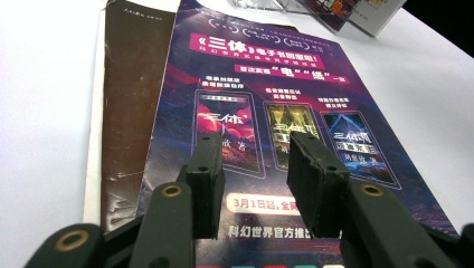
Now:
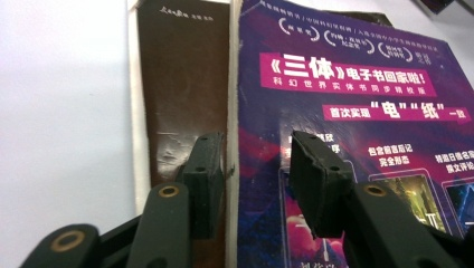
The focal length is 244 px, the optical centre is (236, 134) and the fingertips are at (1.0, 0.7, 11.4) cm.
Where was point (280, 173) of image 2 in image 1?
[196, 92]
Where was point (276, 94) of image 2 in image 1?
[200, 54]
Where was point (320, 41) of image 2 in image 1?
[238, 33]
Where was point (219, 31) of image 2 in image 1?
[166, 26]
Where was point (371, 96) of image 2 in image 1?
[273, 64]
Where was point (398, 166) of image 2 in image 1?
[287, 100]
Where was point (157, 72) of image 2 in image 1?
[116, 40]
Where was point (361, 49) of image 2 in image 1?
[270, 40]
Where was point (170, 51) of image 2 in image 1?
[128, 31]
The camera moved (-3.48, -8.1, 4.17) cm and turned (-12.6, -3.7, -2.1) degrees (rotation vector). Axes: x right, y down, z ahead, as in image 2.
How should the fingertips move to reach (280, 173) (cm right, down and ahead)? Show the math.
In image 1: (196, 92)
Lens distortion: small
Corrected for the turn = (196, 92) rotated by (12.6, 3.7, 2.1) degrees = (213, 33)
Parallax in y = 33 - 173 = -140 px
Pixels from centre = 33 - 134 = -101 px
Depth = (focal length * move down - pixels from centre * move ahead) / parallax = (244 * (-8.1) - (-101) * 4.17) / (-140) = (-1976.4 - (-421.17)) / (-140) = -1555.23 / (-140) = 11.1 cm
Right of the camera = (x - centre x) * depth / focal length = (280 - 236) * 11.1 / 244 = 2.0 cm
Down from the camera = (y - centre y) * depth / focal length = (173 - 134) * 11.1 / 244 = 1.8 cm
From the fingertips = (right, down, depth) - fingertips = (2.0, 1.8, 11.1) - (1.0, 0.7, 11.4) = (1.0, 1.1, -0.3) cm
Is that point where the fingertips would close? yes
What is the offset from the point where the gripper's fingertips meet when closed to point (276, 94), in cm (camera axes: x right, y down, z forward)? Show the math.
In image 1: (200, 54)
Lens distortion: small
Corrected for the turn = (200, 54) rotated by (12.6, 3.7, 2.1) degrees = (217, -11)
Parallax in y = -11 - 94 = -105 px
Pixels from centre = -11 - 134 = -145 px
Depth = (focal length * move down - pixels from centre * move ahead) / parallax = (244 * (-8.1) - (-145) * 4.17) / (-105) = (-1976.4 - (-604.65)) / (-105) = -1371.75 / (-105) = 13.1 cm
Right of the camera = (x - centre x) * depth / focal length = (276 - 236) * 13.1 / 244 = 2.1 cm
Down from the camera = (y - centre y) * depth / focal length = (94 - 134) * 13.1 / 244 = -2.1 cm
From the fingertips = (right, down, depth) - fingertips = (2.1, -2.1, 13.1) - (1.0, 0.7, 11.4) = (1.1, -2.8, 1.7) cm
Is that point where the fingertips would close? no
